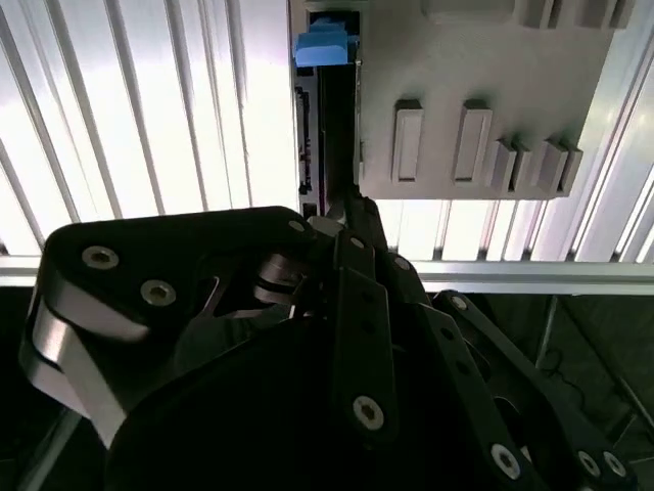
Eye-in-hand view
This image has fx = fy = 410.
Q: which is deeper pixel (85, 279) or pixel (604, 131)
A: pixel (604, 131)
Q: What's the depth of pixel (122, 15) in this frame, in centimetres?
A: 26
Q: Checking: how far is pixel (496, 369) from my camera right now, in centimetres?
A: 10
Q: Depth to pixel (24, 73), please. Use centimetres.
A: 29
